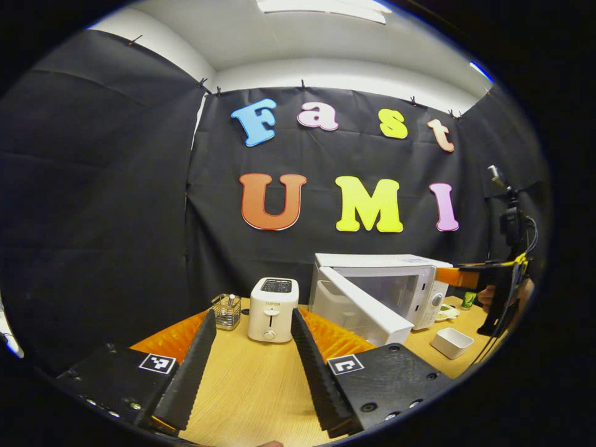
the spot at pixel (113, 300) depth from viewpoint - 44.7 cm
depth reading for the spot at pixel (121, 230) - 52.9 cm
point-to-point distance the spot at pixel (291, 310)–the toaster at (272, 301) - 5.3 cm
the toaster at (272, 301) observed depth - 42.2 cm
